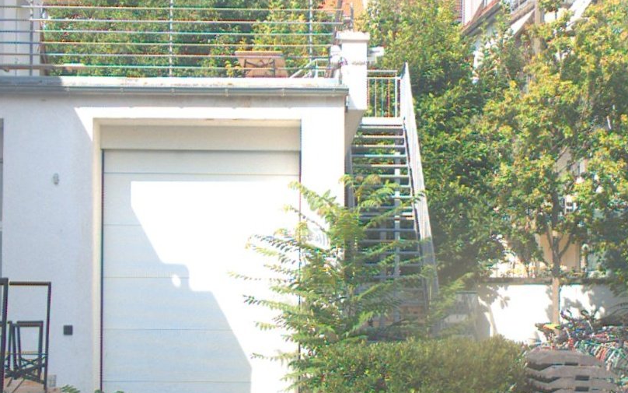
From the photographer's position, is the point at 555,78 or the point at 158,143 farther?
the point at 555,78

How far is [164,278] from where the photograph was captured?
1542cm

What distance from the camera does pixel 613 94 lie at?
21.4 metres

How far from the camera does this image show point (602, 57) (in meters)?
21.2

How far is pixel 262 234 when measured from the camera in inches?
611

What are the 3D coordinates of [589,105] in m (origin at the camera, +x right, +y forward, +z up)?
(5.17, 23.62, 1.61)

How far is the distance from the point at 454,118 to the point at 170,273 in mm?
12063

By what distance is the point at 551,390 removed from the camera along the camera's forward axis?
13419 mm

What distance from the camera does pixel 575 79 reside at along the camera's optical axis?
22039 mm

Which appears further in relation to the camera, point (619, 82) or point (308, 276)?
point (619, 82)

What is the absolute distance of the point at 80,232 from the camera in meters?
14.7

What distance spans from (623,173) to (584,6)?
295 centimetres

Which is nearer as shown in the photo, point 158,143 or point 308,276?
point 308,276

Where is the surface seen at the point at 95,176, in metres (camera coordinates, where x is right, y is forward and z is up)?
(-2.58, 14.89, 0.23)

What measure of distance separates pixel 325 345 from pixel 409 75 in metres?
12.9

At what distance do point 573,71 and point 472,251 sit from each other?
15.9ft

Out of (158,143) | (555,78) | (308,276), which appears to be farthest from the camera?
(555,78)

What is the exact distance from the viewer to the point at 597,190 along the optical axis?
22.3 m

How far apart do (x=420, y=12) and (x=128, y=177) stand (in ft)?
46.3

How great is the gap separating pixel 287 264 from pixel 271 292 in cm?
37

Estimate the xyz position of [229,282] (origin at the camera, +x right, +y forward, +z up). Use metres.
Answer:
(-1.04, 15.45, -1.01)

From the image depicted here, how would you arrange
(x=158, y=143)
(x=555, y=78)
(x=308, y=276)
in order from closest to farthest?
(x=308, y=276) < (x=158, y=143) < (x=555, y=78)

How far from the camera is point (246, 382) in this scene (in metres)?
15.3
